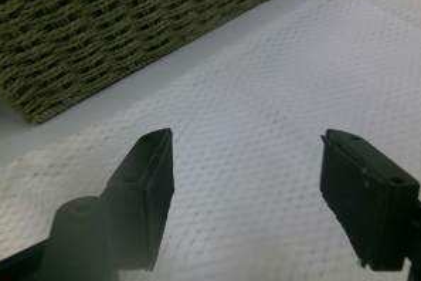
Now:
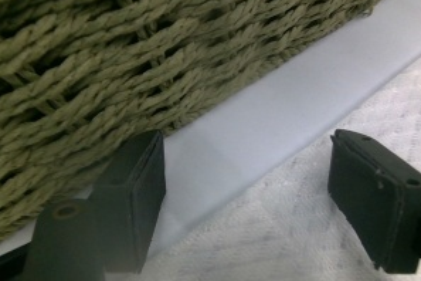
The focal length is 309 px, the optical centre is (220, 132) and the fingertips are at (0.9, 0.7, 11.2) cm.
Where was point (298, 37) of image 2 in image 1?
[235, 6]
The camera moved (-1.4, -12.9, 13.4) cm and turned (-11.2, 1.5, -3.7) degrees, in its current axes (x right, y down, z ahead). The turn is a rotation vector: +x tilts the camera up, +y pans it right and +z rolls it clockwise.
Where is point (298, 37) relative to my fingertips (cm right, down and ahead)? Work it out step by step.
In image 1: (235, 6)
Lens distortion: small
With the camera's turn undone = (235, 6) rotated by (11.2, -1.5, 3.7) degrees = (239, -70)
Disparity in y = -70 - 37 = -107 px
Pixels from centre = -70 - 132 = -202 px
Depth = (focal length * move down - pixels from centre * move ahead) / disparity = (309 * (-12.9) - (-202) * 13.4) / (-107) = (-3986.1 - (-2706.8)) / (-107) = -1279.3 / (-107) = 12.0 cm
Right of the camera = (x - centre x) * depth / focal length = (298 - 220) * 12.0 / 309 = 3.0 cm
Down from the camera = (y - centre y) * depth / focal length = (37 - 132) * 12.0 / 309 = -3.7 cm
From the fingertips = (right, down, depth) - fingertips = (3.0, -3.7, 12.0) - (0.9, 0.7, 11.2) = (2.1, -4.4, 0.8) cm
Between the fingers? no
